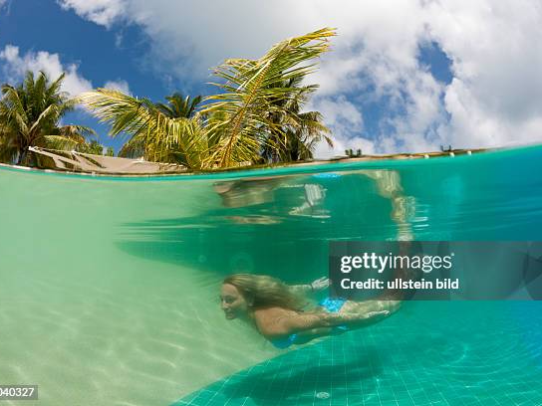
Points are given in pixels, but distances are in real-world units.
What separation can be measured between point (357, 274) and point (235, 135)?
4.05 m

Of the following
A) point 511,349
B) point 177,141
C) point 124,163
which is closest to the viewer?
point 177,141

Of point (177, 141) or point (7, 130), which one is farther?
point (7, 130)

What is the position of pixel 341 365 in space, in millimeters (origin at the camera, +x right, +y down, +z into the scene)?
(1632, 3781, 9292)

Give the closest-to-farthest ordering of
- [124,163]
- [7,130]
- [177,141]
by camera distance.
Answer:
1. [177,141]
2. [124,163]
3. [7,130]

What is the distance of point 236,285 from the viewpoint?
987 cm

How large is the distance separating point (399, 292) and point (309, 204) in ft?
10.8

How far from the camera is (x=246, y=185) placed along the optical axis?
9200mm

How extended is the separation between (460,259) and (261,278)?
21.9 ft

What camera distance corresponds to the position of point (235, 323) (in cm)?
930

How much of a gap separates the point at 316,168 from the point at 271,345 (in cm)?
419

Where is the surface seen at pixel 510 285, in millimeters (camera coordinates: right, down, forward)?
(8015, 2749, 13345)

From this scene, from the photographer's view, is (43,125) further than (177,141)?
Yes

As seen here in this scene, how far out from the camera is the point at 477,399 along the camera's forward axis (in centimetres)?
777

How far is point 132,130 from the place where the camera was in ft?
30.1

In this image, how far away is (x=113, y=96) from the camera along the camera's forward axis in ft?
28.6

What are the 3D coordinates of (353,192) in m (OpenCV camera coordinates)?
(2.10, -0.27, 10.20)

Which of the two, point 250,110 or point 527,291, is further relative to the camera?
point 527,291

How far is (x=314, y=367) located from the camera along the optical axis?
29.1 ft

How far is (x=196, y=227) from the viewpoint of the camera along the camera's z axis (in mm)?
12925

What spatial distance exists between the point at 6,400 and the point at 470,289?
45.0 ft

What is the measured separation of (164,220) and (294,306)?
5237mm

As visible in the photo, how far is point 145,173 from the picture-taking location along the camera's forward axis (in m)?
8.43
